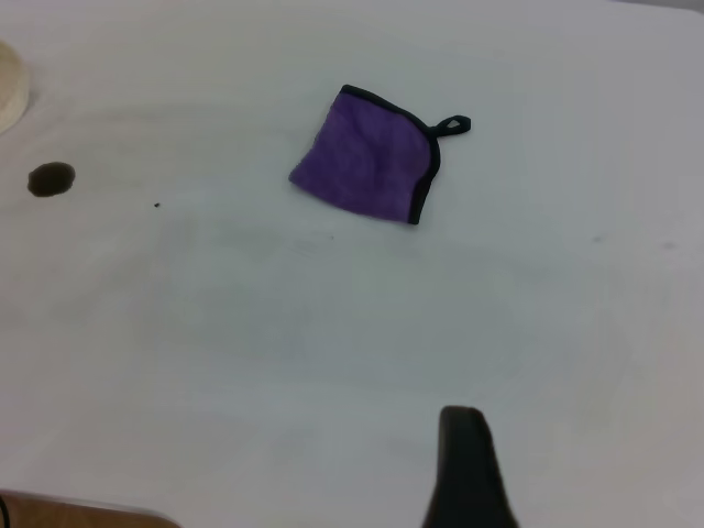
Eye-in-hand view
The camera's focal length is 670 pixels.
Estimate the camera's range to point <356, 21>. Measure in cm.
70 cm

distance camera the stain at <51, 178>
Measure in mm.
591 mm

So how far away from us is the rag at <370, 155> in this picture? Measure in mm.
597 mm

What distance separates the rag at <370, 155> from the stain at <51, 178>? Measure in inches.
11 in

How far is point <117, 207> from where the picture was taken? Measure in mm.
577 mm

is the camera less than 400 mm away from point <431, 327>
no

